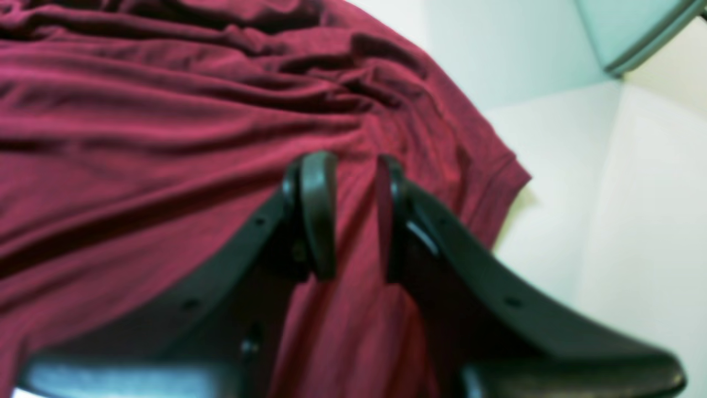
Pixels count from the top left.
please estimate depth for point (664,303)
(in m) Roughly 0.196 meters.
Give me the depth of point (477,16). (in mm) Roughly 255 millimeters.
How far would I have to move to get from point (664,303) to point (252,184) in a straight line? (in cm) Roughly 27.3 centimeters in a straight line.
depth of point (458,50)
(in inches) About 9.3 inches.
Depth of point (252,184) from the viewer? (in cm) It's roughly 16.6 centimeters from the lens.
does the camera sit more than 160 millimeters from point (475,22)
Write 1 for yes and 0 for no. 1
